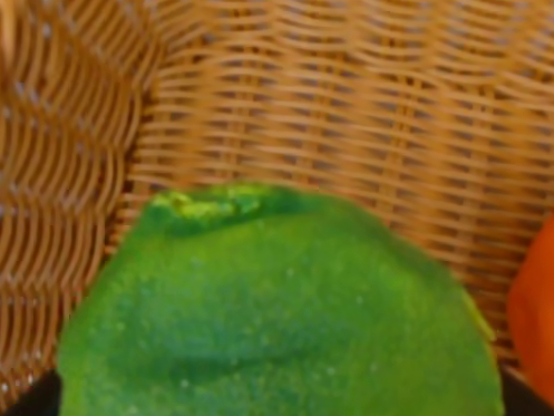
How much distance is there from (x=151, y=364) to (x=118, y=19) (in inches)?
5.35

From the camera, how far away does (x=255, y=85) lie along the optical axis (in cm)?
20.6

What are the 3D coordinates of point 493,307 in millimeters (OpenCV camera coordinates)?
(62, 29, 199)

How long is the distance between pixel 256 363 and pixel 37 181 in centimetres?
11.3

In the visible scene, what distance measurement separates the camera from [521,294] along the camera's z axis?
0.175 metres

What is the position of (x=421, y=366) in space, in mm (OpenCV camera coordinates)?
(17, 18, 80)

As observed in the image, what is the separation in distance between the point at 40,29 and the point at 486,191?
0.433ft

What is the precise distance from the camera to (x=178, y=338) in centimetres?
7.9

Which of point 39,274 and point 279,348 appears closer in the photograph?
point 279,348

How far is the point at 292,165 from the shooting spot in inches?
7.97

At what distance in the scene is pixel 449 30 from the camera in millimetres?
197

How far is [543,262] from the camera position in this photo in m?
0.168

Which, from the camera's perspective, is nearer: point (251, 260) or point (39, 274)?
point (251, 260)

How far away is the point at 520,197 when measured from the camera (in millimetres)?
204

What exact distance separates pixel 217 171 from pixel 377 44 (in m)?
0.061

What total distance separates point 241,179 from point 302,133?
0.076ft

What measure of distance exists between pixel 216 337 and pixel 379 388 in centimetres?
1.9

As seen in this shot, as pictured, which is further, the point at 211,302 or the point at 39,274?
the point at 39,274

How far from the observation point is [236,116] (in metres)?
0.204

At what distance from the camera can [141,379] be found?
7.7cm

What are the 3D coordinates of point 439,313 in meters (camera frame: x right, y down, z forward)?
(0.020, 0.013, 0.083)
